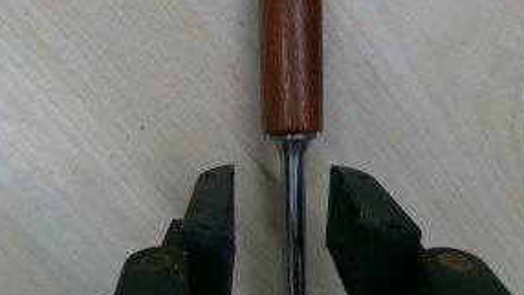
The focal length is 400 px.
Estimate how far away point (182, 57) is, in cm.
11.7
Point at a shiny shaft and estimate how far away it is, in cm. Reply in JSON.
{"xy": [294, 142], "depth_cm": 9.4}
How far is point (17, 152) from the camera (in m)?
0.113
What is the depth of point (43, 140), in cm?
11.4
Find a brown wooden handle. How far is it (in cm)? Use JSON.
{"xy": [290, 70], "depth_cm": 10.6}
